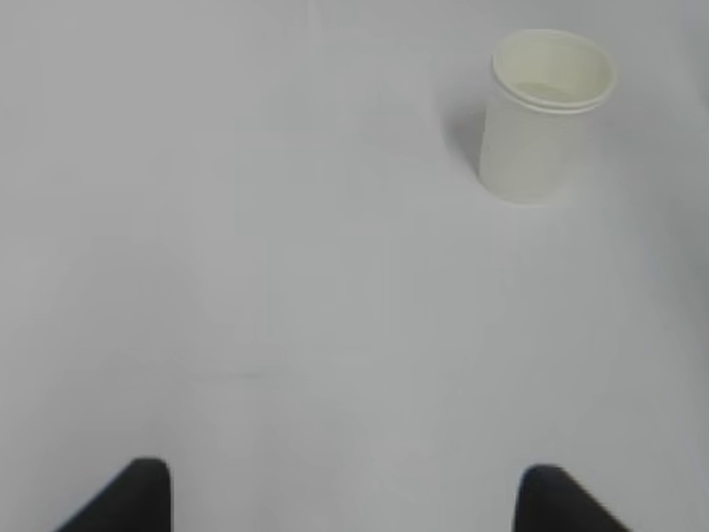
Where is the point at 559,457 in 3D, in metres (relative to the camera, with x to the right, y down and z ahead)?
(0.100, 0.093, 0.386)

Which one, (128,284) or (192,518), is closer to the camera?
(192,518)

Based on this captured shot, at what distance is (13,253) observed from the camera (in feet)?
1.46

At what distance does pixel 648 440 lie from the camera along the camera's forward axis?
0.40m

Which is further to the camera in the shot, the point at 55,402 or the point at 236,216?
the point at 236,216

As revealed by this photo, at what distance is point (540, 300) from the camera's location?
45.2 centimetres

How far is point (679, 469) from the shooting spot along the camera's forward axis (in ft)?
1.27

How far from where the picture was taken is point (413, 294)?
1.471ft

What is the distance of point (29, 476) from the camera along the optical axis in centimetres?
35.9

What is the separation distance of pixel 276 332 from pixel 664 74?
1.235 ft

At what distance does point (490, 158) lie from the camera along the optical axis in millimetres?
494

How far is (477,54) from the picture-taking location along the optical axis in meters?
0.61

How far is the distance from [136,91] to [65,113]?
51 millimetres

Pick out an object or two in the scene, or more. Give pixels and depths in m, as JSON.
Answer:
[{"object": "cup", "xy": [547, 115], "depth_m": 0.442}]

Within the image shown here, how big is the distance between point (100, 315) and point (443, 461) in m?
0.20

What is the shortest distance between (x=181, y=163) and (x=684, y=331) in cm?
31.6

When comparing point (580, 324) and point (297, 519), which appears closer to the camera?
point (297, 519)

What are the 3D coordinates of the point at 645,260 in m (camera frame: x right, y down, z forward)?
(0.173, -0.003, 0.480)
